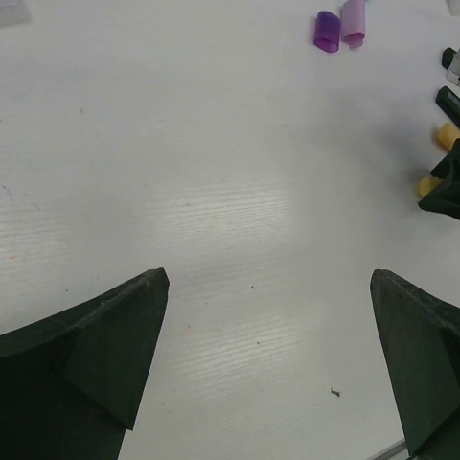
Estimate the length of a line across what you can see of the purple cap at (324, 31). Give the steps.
Physical size ≈ 2.4 cm
Edges: (314, 30), (339, 33)
Size in the image = sqrt((339 - 314)^2 + (33 - 30)^2) = 25 px
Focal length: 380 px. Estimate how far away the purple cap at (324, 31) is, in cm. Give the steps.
Distance = focal length * physical size / size in the image = 380 * 2.4 / 25 = 36.5 cm
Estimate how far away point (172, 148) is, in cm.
27.9
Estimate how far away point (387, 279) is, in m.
0.128
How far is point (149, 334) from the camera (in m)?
0.130
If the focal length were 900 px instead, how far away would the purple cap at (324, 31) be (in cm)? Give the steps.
Distance = focal length * physical size / size in the image = 900 * 2.4 / 25 = 86.4 cm
